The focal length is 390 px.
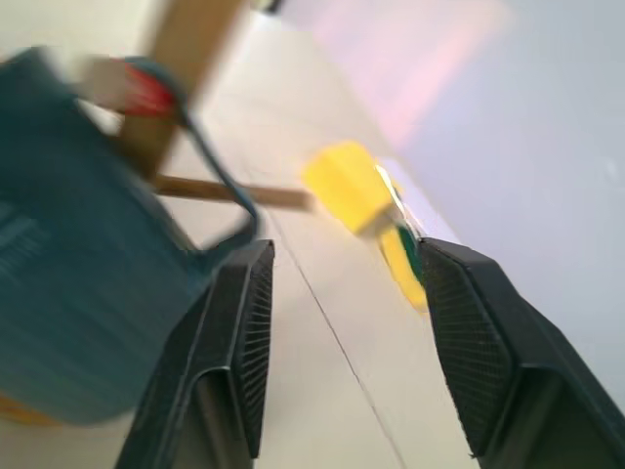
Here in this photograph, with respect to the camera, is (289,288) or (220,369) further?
(289,288)

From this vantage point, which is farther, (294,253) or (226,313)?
(294,253)

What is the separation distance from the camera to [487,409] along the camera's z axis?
0.215 feet

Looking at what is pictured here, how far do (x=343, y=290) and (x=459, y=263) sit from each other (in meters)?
0.302

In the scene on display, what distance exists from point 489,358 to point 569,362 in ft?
0.037

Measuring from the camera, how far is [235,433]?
0.066 metres

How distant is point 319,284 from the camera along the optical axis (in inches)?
14.24

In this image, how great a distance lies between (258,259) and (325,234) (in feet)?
1.102

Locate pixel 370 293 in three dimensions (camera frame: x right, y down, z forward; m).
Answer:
(0.064, 0.061, 0.393)

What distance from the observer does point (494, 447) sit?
0.216 ft

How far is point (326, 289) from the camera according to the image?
363 mm

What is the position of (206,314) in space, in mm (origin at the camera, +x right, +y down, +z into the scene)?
(-18, 14, 68)

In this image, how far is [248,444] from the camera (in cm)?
7.0

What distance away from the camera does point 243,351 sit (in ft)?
0.216

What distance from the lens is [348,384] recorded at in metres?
0.304

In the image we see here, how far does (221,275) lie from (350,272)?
0.331m

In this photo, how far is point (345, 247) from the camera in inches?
16.54

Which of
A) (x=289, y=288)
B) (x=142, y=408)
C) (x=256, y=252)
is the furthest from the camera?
(x=289, y=288)

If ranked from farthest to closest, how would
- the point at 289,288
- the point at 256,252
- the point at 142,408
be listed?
the point at 289,288
the point at 256,252
the point at 142,408

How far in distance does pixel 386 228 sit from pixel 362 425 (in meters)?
0.238

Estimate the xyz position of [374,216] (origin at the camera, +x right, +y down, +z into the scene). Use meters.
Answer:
(0.079, -0.021, 0.452)

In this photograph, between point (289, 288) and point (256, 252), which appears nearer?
point (256, 252)
